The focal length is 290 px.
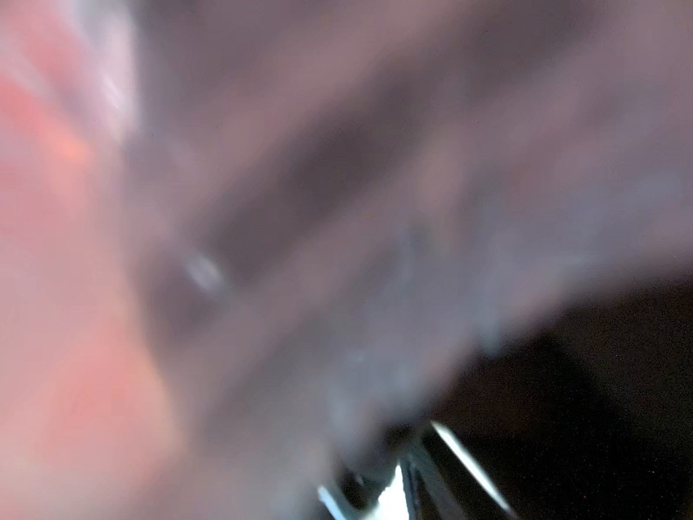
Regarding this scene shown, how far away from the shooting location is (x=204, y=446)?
0.232 ft

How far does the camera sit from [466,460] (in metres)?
0.082

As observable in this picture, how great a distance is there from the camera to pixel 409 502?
0.272 feet

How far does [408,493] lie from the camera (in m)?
0.085

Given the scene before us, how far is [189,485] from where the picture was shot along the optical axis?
6.2 cm

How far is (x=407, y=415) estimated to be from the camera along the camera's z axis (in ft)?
0.288

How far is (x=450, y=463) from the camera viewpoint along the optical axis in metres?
0.073
